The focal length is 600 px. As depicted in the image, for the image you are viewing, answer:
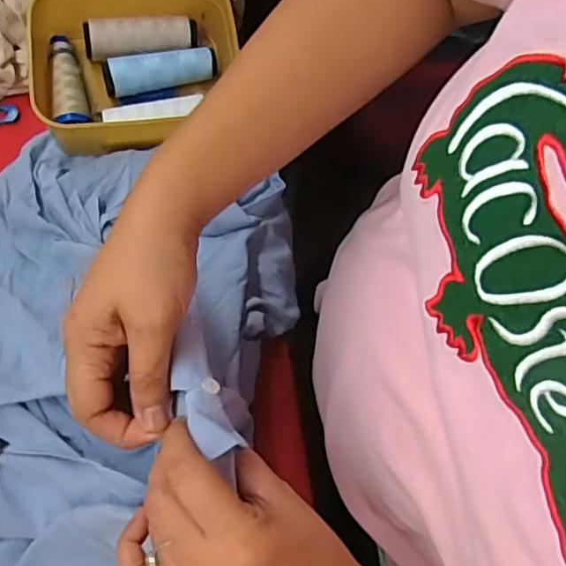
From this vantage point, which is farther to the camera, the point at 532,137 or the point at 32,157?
the point at 32,157

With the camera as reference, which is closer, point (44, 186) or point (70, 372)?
point (70, 372)

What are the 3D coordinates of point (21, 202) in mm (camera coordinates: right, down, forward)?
(-243, -76, 526)

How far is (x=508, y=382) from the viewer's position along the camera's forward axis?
0.237m

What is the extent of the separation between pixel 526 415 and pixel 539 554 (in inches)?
1.86

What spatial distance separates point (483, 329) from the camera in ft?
0.792

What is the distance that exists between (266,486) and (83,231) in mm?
297

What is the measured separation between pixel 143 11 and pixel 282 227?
26.7cm

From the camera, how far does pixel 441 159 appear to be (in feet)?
0.846

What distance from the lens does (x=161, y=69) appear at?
1.908ft

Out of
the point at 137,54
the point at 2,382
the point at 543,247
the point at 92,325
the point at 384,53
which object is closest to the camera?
the point at 543,247

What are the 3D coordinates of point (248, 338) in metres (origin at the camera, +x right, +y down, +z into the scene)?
(-0.034, 0.047, 0.528)

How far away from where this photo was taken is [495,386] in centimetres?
24.0

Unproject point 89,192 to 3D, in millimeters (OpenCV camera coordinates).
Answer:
(-178, -84, 525)

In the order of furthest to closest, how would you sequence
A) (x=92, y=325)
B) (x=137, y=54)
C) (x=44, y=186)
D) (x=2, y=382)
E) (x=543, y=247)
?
(x=137, y=54)
(x=44, y=186)
(x=2, y=382)
(x=92, y=325)
(x=543, y=247)

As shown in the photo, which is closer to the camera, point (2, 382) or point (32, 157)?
point (2, 382)

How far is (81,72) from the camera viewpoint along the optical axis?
57.8 cm

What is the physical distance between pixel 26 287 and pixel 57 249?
48mm

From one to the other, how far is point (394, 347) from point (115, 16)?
0.460 meters

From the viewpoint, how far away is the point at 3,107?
571mm

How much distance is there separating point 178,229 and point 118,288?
0.160 ft

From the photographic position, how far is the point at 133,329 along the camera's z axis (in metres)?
0.312

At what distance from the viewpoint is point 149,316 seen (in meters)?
0.313
